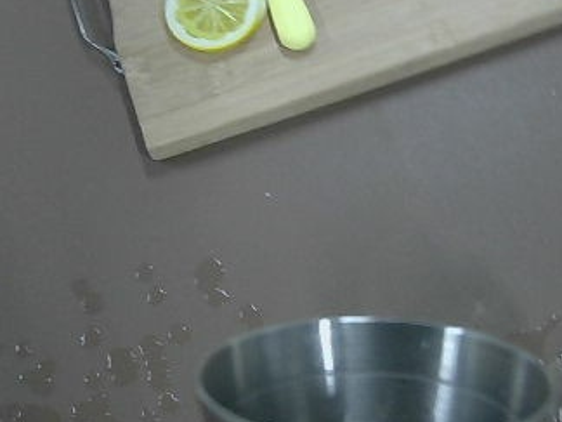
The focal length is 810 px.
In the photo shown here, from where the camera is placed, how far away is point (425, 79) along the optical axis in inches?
19.01

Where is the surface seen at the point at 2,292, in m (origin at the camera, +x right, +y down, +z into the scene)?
(-0.158, 0.046, 0.461)

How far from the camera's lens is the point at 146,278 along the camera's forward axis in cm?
45.6

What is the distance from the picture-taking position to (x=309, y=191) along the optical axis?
464 mm

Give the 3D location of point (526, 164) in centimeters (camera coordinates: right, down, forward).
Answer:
(14.0, -2.7, 45.8)

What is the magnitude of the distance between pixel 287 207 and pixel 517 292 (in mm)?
135

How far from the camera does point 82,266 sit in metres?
0.462

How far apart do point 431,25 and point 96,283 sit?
246 millimetres

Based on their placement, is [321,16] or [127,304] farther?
[321,16]

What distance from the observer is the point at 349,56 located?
0.474m

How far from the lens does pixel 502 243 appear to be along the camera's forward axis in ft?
1.453

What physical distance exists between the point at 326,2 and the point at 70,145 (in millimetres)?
178

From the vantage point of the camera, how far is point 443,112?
1.555ft

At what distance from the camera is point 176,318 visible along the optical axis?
1.462 ft

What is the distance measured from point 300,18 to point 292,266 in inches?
5.79

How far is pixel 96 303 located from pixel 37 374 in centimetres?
4.9

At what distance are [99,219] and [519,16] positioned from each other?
0.274 m

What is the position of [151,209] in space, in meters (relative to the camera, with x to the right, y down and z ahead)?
(-0.075, -0.001, 0.470)

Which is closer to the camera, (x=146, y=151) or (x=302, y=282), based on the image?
(x=302, y=282)

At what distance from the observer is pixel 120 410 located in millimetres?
431
